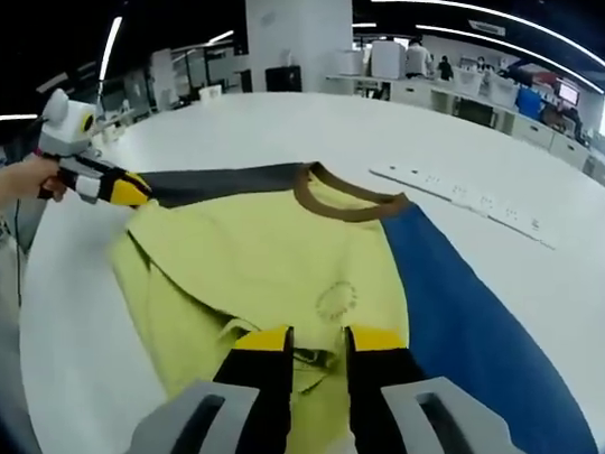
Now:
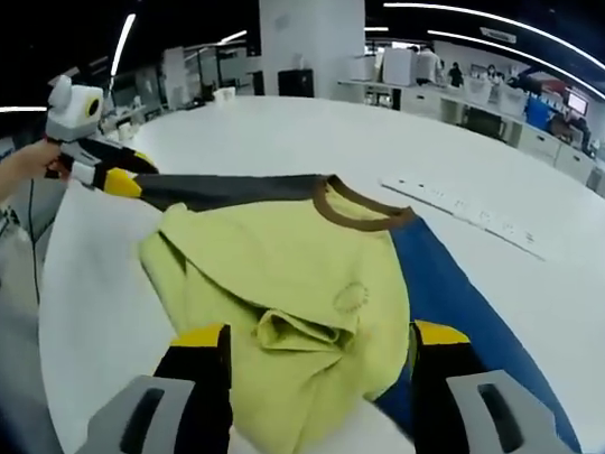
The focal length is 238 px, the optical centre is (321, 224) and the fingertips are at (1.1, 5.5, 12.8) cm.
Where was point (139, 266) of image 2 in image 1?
[110, 269]
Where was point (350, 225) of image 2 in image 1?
[334, 216]
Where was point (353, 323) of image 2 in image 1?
[336, 333]
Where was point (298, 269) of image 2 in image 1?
[273, 268]
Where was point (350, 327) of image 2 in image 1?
[328, 346]
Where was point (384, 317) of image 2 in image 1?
[377, 322]
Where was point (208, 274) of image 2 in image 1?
[171, 276]
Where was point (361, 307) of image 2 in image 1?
[347, 312]
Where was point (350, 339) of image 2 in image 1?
[332, 357]
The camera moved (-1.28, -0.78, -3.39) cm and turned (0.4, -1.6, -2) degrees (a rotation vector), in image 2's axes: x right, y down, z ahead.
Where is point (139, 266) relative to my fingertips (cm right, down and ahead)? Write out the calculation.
Match in image 1: (110, 269)
Lens distortion: too large to triangulate
Estimated depth: about 22.9 cm
Right of the camera: about -22.6 cm
Down from the camera: about 5.2 cm
Offset = (right, down, depth) - fingertips = (-22.6, 5.2, 22.9) - (1.1, 5.5, 12.8) = (-23.7, -0.3, 10.1) cm
Between the fingers? no
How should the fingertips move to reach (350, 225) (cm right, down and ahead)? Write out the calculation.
Match in image 1: (334, 216)
Lens distortion: small
Corrected for the turn = (334, 216) rotated by (-0.4, 1.6, 2) degrees = (341, 218)
Parallax in x = 341 - 350 = -9 px, too small to triangulate
Estimated depth: about 27.8 cm
Right of the camera = (x - centre x) * depth / focal length = (350 - 321) * 27.8 / 238 = 3.4 cm
Down from the camera = (y - centre y) * depth / focal length = (225 - 224) * 27.8 / 238 = 0.1 cm
Offset = (right, down, depth) - fingertips = (3.4, 0.1, 27.8) - (1.1, 5.5, 12.8) = (2.3, -5.4, 15.0) cm
Between the fingers? no
